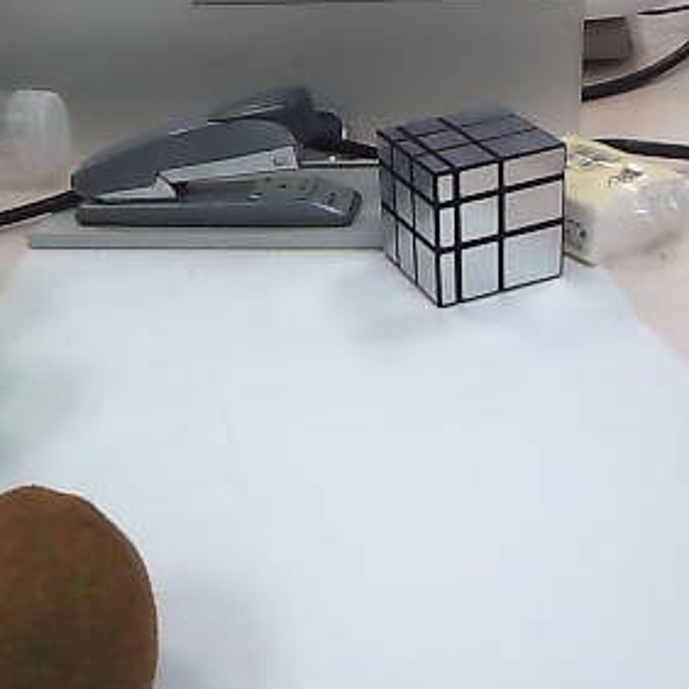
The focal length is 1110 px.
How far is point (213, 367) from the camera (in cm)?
42.4
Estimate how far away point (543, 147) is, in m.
0.432
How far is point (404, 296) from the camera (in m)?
0.461
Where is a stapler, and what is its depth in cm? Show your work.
Pixel: (238, 167)
Endpoints: (223, 106), (223, 226)
Apparent span = 226 − 106 = 120 px
Actual span ≈ 5.4 cm
Depth = focal length × actual span ÷ apparent span = 1110 × 5.4 ÷ 120 = 50.0 cm
